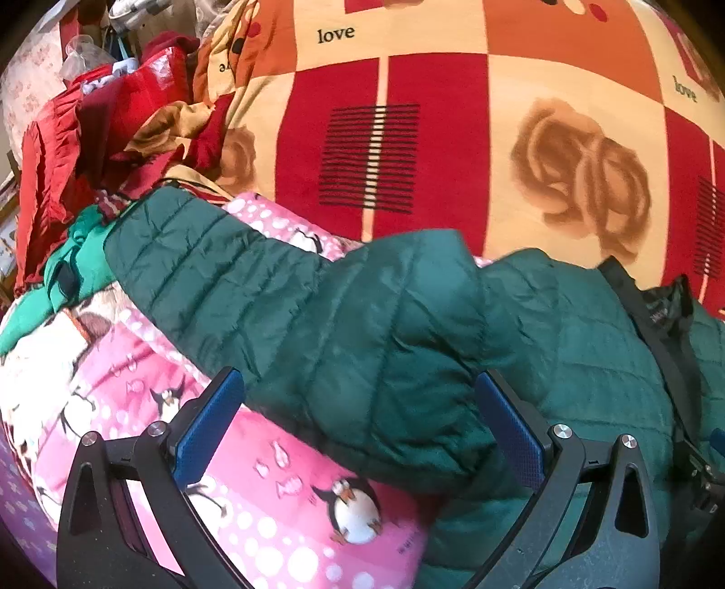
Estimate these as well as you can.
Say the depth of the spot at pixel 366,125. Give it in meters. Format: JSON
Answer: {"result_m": 0.297}
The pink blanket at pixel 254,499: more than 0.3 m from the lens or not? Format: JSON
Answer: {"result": false}
